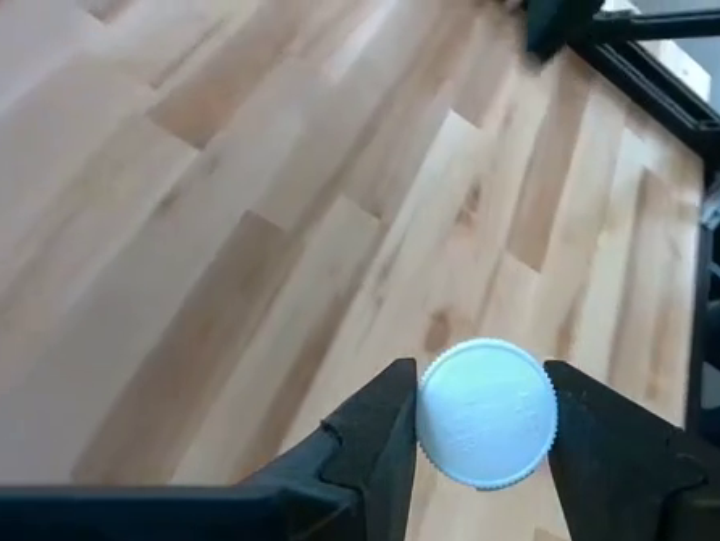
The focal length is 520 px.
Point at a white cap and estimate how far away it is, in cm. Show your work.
Pixel: (486, 402)
Opposite edges: (486, 339), (486, 488)
Size in the image = 488 - 339 = 149 px
Real size ≈ 2.6 cm
Depth = focal length * real size / size in the image = 520 * 2.6 / 149 = 9.1 cm
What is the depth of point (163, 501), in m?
0.034
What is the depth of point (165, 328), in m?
0.292
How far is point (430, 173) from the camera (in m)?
0.424
